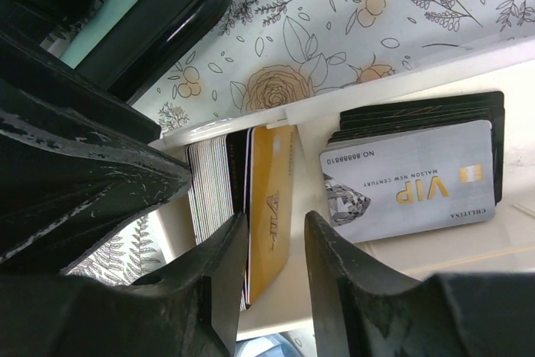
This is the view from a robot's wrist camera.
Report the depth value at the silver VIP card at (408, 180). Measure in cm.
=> 17.5
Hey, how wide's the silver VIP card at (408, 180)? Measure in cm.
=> 5.4
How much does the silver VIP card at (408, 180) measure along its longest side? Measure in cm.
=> 8.6
